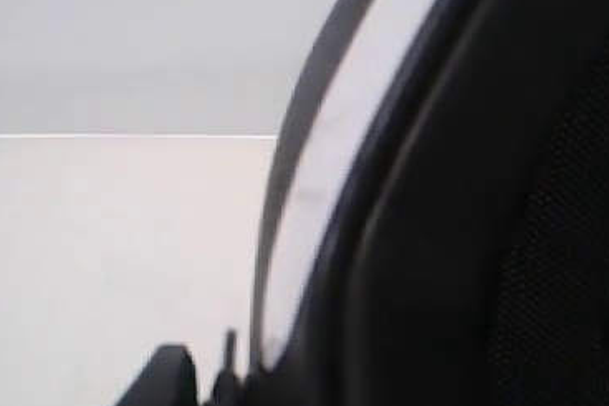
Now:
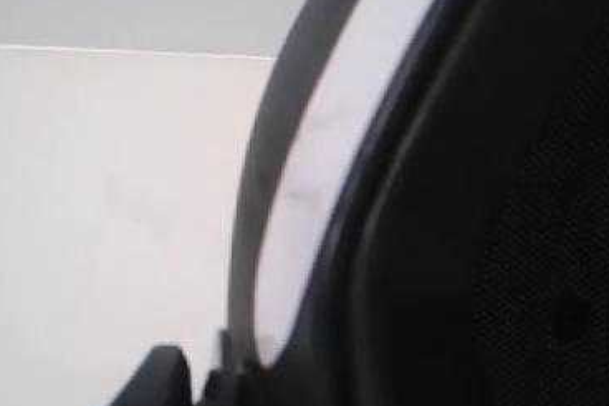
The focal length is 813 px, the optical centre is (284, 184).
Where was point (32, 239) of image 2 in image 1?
[24, 329]
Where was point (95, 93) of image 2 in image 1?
[84, 179]
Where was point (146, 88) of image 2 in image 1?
[133, 172]
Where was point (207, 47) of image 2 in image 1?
[191, 129]
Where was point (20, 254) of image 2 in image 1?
[13, 344]
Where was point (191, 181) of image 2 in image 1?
[179, 264]
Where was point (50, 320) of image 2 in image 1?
out of view
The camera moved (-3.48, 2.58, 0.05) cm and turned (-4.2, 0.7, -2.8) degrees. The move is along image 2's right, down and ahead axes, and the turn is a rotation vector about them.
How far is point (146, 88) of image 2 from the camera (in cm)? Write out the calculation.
Match in image 1: (133, 172)
Lens distortion: small
With the camera's turn undone = (133, 172) rotated by (4.2, -0.7, 2.8) degrees = (124, 104)
Parallax in x = 124 - 146 = -22 px
Pixels from centre = 124 - 284 = -160 px
Depth = (focal length · move right - pixels from centre · move ahead) / parallax = (813 · (-3.48) - (-160) · 0.05) / (-22) = (-2829.24 - (-8)) / (-22) = -2821.24 / (-22) = 128.2 cm
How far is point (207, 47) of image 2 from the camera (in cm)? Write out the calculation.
Match in image 1: (191, 129)
Lens distortion: small
With the camera's turn undone = (191, 129) rotated by (4.2, -0.7, 2.8) degrees = (184, 64)
Parallax in x = 184 - 207 = -23 px
Pixels from centre = 184 - 284 = -100 px
Depth = (focal length · move right - pixels from centre · move ahead) / parallax = (813 · (-3.48) - (-100) · 0.05) / (-23) = (-2829.24 - (-5)) / (-23) = -2824.24 / (-23) = 122.8 cm
